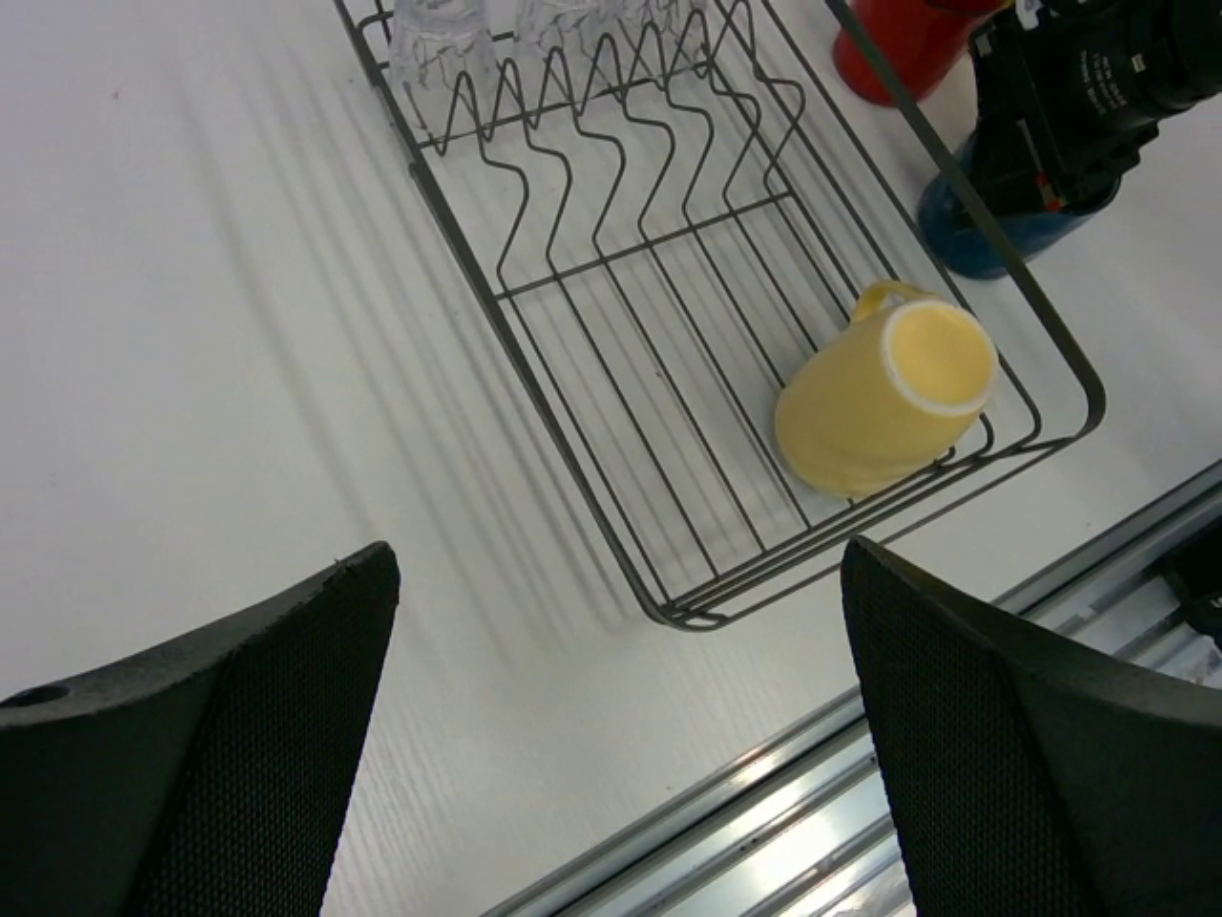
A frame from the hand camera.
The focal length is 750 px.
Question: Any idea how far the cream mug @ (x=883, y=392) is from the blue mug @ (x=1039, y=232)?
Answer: 22.4 cm

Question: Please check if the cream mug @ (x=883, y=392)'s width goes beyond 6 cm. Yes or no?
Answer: yes

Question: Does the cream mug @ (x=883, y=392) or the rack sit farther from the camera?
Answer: the rack

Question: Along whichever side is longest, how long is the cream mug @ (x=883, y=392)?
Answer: 11.9 cm

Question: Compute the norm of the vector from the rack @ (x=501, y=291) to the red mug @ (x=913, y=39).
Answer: 31.6 cm

